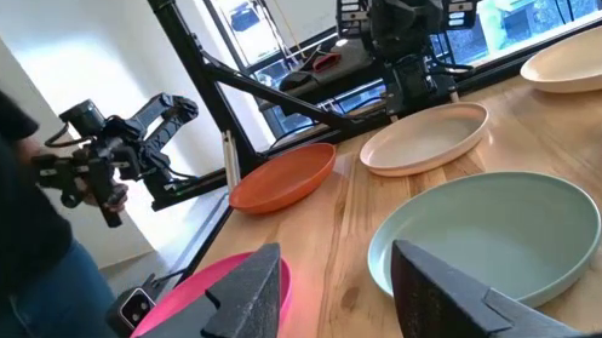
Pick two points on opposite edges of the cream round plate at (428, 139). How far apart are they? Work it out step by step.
True size ≈ 18.1 cm
Edges: (365, 165), (487, 114)
Size in the image = √((487 - 365)² + (165 - 114)²) = 132 px
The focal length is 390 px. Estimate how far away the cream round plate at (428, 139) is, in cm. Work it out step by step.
Distance = focal length · true size / size in the image = 390 · 18.1 / 132 = 53.5 cm
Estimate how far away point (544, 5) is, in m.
2.782
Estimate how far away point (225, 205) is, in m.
0.732
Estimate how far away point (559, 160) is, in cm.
40.2
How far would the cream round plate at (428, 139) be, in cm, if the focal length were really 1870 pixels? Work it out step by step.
Distance = focal length · true size / size in the image = 1870 · 18.1 / 132 = 256.4 cm
